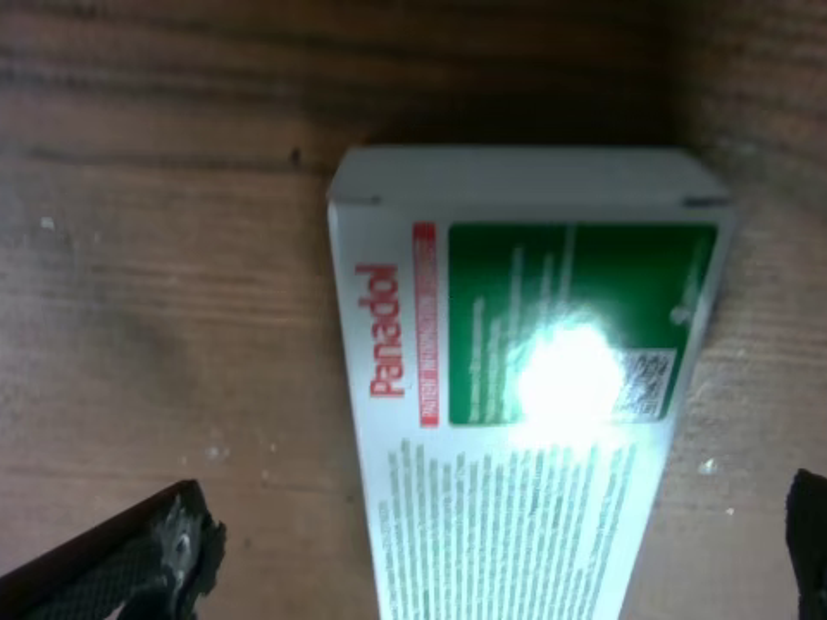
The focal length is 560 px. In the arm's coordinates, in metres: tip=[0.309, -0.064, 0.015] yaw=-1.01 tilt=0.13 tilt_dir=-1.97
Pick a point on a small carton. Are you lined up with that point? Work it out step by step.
Small carton: pixel (528, 257)
Going straight down, the gripper lands at: (473, 505)
Gap right in the picture ≈ 0.006 m
Gap up in the picture ≈ 0.048 m
Picture right, in the arm's axes = (cos(yaw), sin(yaw)) = (cos(-1.01), sin(-1.01)) = (0.532, -0.847)
Picture up, in the arm's axes = (-sin(yaw), cos(yaw)) = (0.847, 0.532)
Move = gap right · picture right + gap up · picture up = 0.006 · (0.532, -0.847) + 0.048 · (0.847, 0.532) = (0.044, 0.020) m
Goal = tip + move = (0.309, -0.064) + (0.044, 0.020) = (0.353, -0.044) m
Distance to move = √(0.044² + 0.020²) = 0.048 m
Lined up (within 0.02 m)? 0.048 ≥ 0.02, so no
